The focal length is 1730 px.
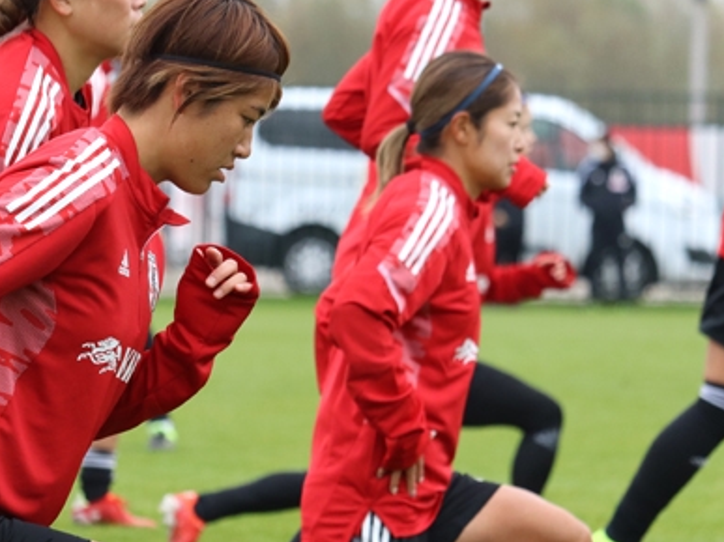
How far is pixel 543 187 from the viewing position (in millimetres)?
5180

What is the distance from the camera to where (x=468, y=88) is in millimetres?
4249

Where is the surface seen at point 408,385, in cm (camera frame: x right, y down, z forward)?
(10, 25, 374)

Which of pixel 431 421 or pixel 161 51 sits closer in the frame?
pixel 161 51

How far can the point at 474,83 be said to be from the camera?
4256mm

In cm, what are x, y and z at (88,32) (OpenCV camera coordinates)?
(-57, -49, 361)

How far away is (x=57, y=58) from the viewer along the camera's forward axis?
359 centimetres

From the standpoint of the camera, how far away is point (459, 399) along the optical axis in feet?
13.5

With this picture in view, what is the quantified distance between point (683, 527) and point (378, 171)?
10.9ft

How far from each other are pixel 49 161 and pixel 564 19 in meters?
47.6

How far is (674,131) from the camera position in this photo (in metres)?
22.8

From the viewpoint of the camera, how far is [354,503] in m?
3.89

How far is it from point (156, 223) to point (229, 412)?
7.77 m

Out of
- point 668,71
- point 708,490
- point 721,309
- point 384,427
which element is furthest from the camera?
point 668,71

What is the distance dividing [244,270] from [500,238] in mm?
16251

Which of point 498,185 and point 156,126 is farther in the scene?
point 498,185

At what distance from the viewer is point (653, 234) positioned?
66.3ft

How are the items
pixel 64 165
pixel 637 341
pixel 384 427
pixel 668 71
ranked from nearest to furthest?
pixel 64 165
pixel 384 427
pixel 637 341
pixel 668 71

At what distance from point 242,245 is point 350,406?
16.3 meters

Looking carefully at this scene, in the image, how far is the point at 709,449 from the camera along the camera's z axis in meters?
5.66

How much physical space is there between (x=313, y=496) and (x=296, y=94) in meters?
17.3

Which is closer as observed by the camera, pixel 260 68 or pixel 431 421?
pixel 260 68

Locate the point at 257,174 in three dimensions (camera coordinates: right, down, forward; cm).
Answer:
(-122, -113, 2031)
